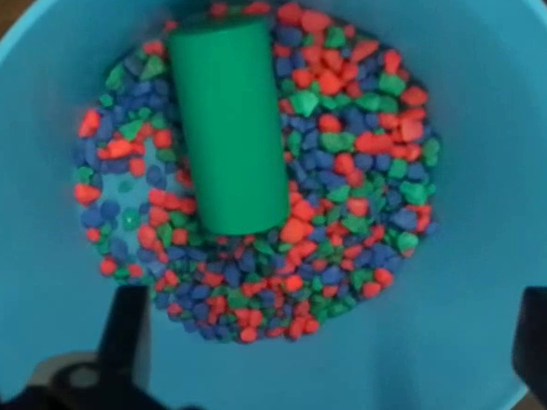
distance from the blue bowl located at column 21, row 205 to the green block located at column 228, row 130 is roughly 0.06 m
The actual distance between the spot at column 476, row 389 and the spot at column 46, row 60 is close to 0.16 m.
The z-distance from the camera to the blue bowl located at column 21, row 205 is 0.19 m.
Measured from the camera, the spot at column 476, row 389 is 0.22 m away.
